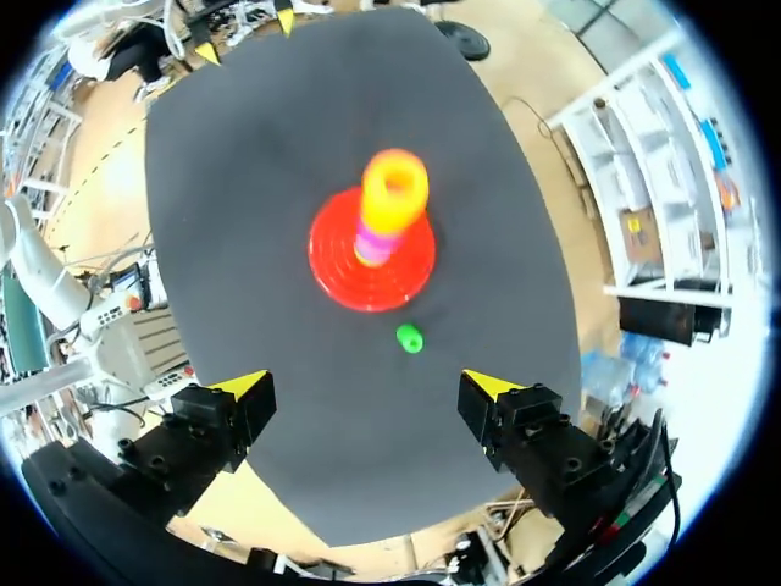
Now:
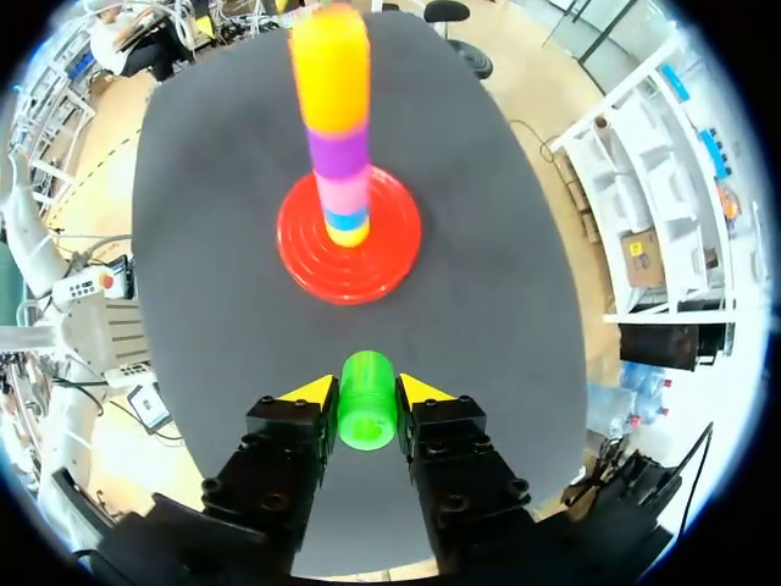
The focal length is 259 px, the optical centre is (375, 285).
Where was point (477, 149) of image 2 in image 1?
[482, 157]
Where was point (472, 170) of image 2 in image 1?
[478, 179]
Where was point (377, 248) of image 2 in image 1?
[398, 262]
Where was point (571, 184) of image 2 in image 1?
[569, 160]
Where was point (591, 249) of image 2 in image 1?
[590, 225]
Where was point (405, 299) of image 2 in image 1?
[423, 303]
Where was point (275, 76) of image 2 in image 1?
[278, 84]
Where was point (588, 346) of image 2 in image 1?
[585, 321]
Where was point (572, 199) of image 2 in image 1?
[571, 174]
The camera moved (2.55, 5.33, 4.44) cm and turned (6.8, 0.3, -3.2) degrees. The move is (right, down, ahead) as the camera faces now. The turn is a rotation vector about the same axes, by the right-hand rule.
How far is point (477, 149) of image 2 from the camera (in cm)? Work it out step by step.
Same point in image 1: (482, 157)
Lens distortion: too large to triangulate
Estimated depth: about 32.5 cm
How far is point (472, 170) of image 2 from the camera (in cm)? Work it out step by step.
Same point in image 1: (478, 179)
Lens distortion: too large to triangulate
Estimated depth: about 32.2 cm
